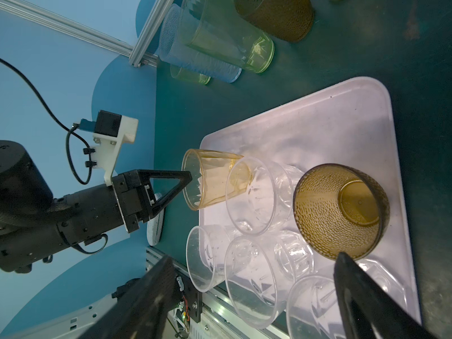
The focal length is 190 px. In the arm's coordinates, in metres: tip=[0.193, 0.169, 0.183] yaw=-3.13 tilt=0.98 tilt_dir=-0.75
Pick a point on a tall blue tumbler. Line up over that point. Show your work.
Tall blue tumbler: pixel (177, 54)
Spot straight below the gripper: (361, 221)
Error right in the image ≈ -0.205 m
Error up in the image ≈ 0.229 m
Image right, in the arm's axes = (cos(yaw), sin(yaw)) = (cos(-3.13), sin(-3.13)) = (-1.000, -0.012)
Image up, in the arm's axes = (-sin(yaw), cos(yaw)) = (0.012, -1.000)
Move = error right × image right + error up × image up = -0.205 × (-1.000, -0.012) + 0.229 × (0.012, -1.000) = (0.208, -0.227) m
Goal = tip + move = (0.193, 0.169) + (0.208, -0.227) = (0.401, -0.058) m
Distance to move = √(0.208² + (-0.227)²) = 0.308 m
Lined up before the move (within 0.02 m)? 0.308 ≥ 0.02, so no
